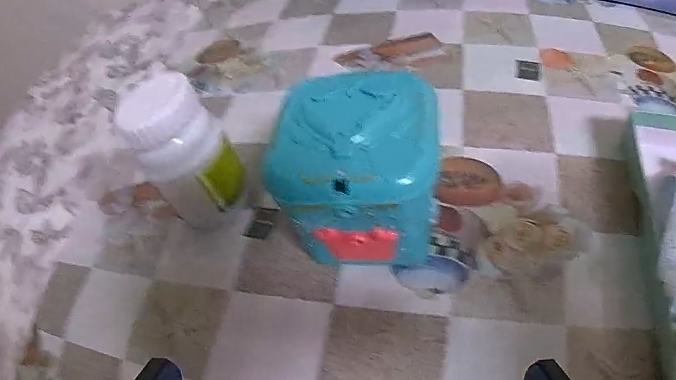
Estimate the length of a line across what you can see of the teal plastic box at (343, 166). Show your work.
Physical size ≈ 8.0 cm
Endpoints: (262, 162), (438, 171)
Apparent size = sqrt((438 - 262)^2 + (171 - 162)^2) = 176 px
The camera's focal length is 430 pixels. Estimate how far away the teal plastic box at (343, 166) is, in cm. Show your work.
Depth = focal length * physical size / apparent size = 430 * 8.0 / 176 = 19.5 cm
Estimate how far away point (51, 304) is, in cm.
28.8
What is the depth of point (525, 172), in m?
0.267
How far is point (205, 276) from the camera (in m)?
0.273
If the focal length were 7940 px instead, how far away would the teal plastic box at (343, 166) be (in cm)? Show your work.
Depth = focal length * physical size / apparent size = 7940 * 8.0 / 176 = 360.9 cm
